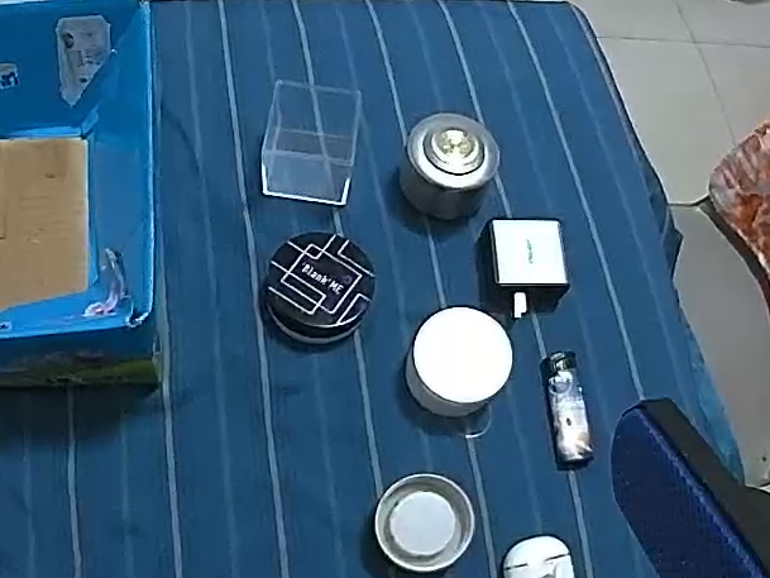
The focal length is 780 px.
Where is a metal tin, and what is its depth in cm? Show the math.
Position in the image: (452, 151)
Endpoints: (437, 218), (461, 115)
Apparent span = √((461 − 437)² + (218 − 115)²) = 106 px
Physical span ≈ 7.9 cm
Depth = focal length × physical span / apparent span = 780 × 7.9 / 106 = 58.1 cm
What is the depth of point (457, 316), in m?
0.508
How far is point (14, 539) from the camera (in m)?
0.453
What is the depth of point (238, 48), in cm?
66.5
